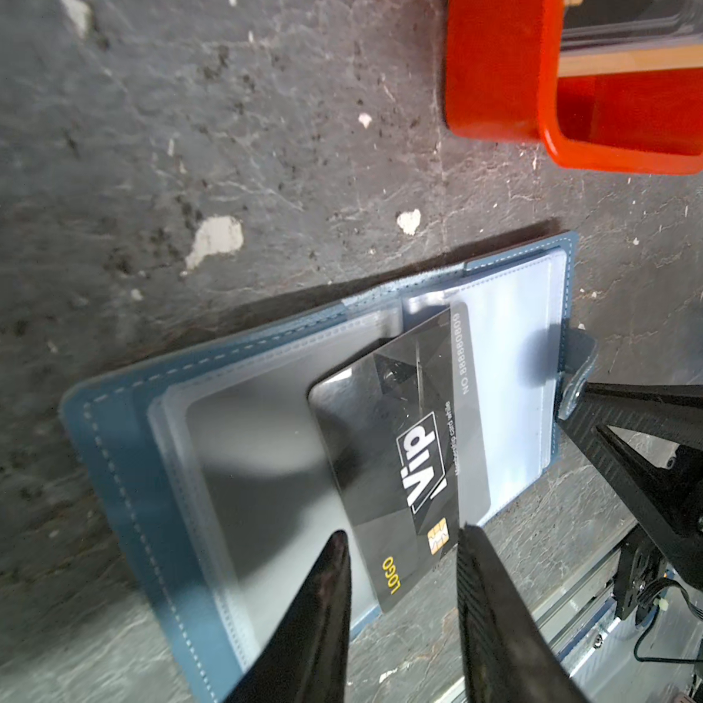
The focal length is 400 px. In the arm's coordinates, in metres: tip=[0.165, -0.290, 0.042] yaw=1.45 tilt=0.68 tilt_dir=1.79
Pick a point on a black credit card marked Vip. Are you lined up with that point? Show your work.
Black credit card marked Vip: pixel (417, 444)
Going straight down, the gripper lands at: (352, 504)
Gap right in the picture ~ 0.023 m
Gap up in the picture ~ 0.010 m
Picture right, in the arm's axes = (cos(yaw), sin(yaw)) = (cos(1.45), sin(1.45)) = (0.121, 0.993)
Picture up, in the arm's axes = (-sin(yaw), cos(yaw)) = (-0.993, 0.121)
Move = gap right * picture right + gap up * picture up = 0.023 * (0.121, 0.993) + 0.010 * (-0.993, 0.121) = (-0.007, 0.024) m
New position = tip + move = (0.165, -0.290) + (-0.007, 0.024) = (0.158, -0.266) m
Distance to move = sqrt((-0.007)**2 + 0.024**2) = 0.025 m
Lined up (within 0.02 m)? 0.025 >= 0.02, so no
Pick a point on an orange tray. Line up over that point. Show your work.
Orange tray: pixel (500, 91)
Going straight down, the gripper lands at: (352, 504)
Gap right in the picture ~ 0.028 m
Gap up in the picture ~ 0.099 m
Picture right, in the arm's axes = (cos(yaw), sin(yaw)) = (cos(1.45), sin(1.45)) = (0.121, 0.993)
Picture up, in the arm's axes = (-sin(yaw), cos(yaw)) = (-0.993, 0.121)
Move = gap right * picture right + gap up * picture up = 0.028 * (0.121, 0.993) + 0.099 * (-0.993, 0.121) = (-0.095, 0.040) m
New position = tip + move = (0.165, -0.290) + (-0.095, 0.040) = (0.070, -0.250) m
Distance to move = sqrt((-0.095)**2 + 0.040**2) = 0.103 m
Lined up already (within 0.02 m)? 0.103 >= 0.02, so no
